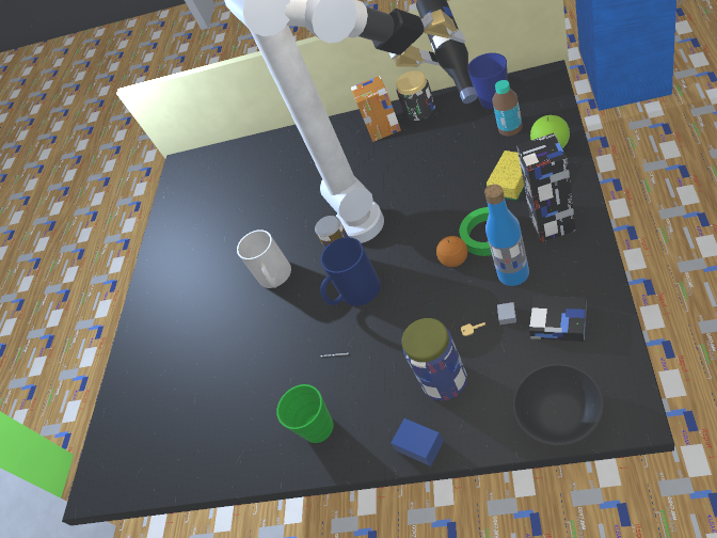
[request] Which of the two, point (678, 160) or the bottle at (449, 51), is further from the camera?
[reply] Point (678, 160)
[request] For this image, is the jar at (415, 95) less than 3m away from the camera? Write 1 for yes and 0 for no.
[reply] 1
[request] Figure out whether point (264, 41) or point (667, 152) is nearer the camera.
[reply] Point (264, 41)
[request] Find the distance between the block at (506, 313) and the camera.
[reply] 1.19m
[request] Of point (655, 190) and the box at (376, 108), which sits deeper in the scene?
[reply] Point (655, 190)
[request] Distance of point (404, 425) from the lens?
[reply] 1.11m
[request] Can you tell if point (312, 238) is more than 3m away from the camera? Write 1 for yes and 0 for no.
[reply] 0
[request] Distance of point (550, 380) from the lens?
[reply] 1.09m
